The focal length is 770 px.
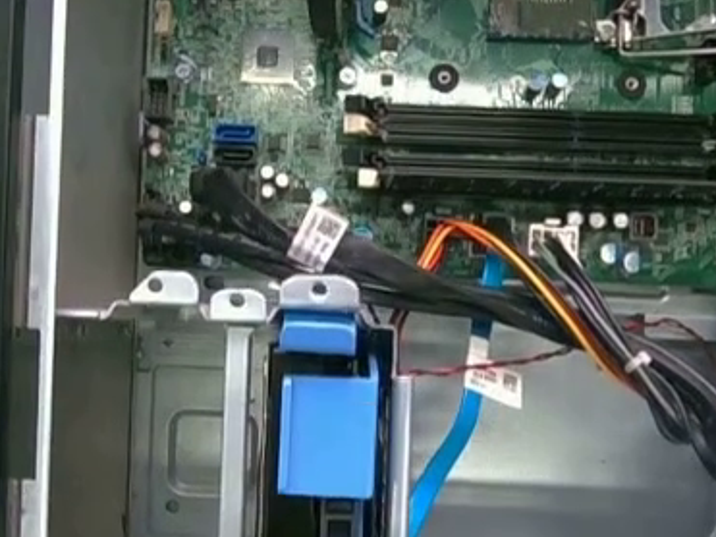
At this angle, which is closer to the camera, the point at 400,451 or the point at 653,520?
the point at 400,451

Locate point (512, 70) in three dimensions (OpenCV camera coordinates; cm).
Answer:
(6.1, -7.9, 31.8)

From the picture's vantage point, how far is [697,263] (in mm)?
314

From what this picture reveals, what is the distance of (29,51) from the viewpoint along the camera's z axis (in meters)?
0.158

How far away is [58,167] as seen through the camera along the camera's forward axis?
159mm

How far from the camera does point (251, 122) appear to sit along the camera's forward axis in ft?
1.022

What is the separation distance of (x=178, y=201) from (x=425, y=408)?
13.3 centimetres

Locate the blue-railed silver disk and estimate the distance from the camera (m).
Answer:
[329, 433], 0.165 m

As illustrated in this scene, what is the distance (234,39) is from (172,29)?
0.025 meters

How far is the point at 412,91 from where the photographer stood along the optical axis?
315mm

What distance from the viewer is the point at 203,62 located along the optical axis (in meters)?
0.313

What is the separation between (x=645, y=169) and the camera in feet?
0.995

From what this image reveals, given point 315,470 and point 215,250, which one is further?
point 215,250

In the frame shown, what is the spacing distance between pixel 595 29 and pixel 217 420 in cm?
22.0

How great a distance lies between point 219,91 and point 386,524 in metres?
0.199

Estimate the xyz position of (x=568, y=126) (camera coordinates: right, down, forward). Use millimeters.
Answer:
(81, -55, 308)

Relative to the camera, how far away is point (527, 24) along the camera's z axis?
317 millimetres
